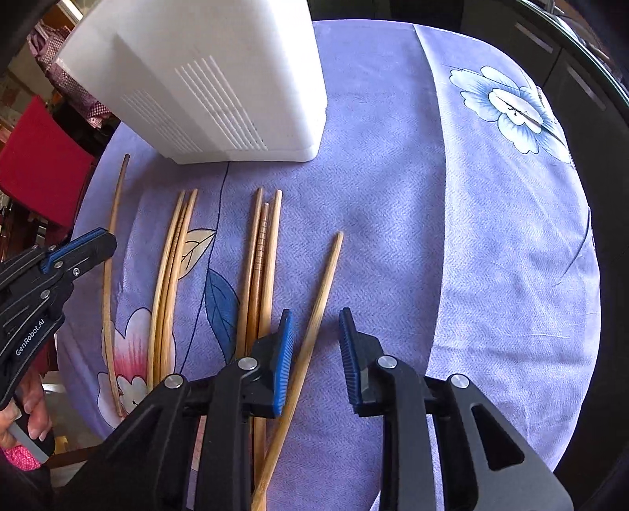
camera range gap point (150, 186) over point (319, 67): 74 millimeters
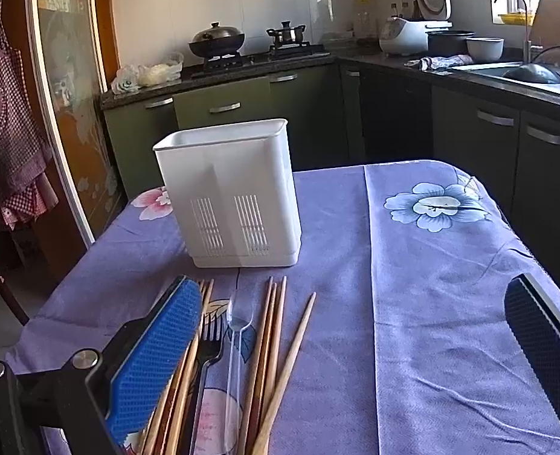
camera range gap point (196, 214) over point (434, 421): 185 millimeters
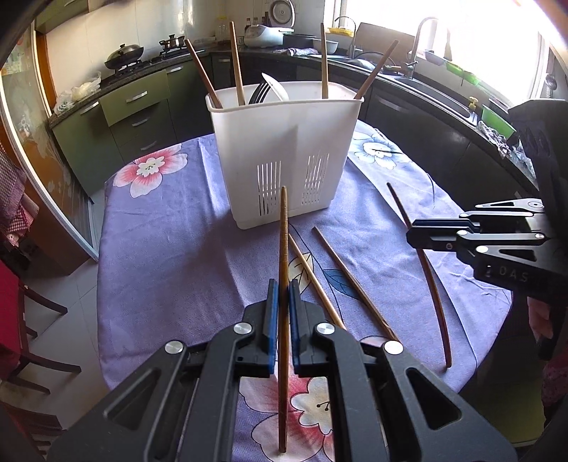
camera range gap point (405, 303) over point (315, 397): 57 millimeters
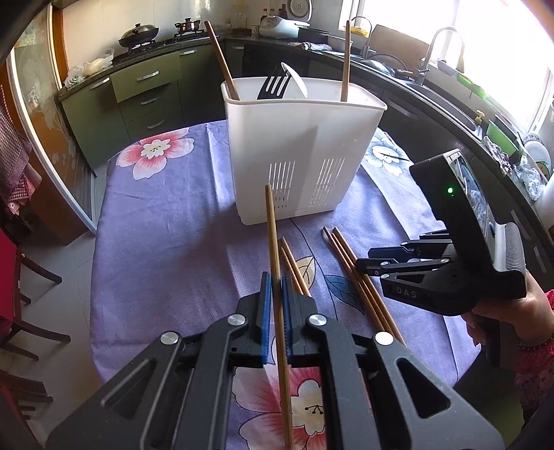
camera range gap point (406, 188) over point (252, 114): 196 millimeters
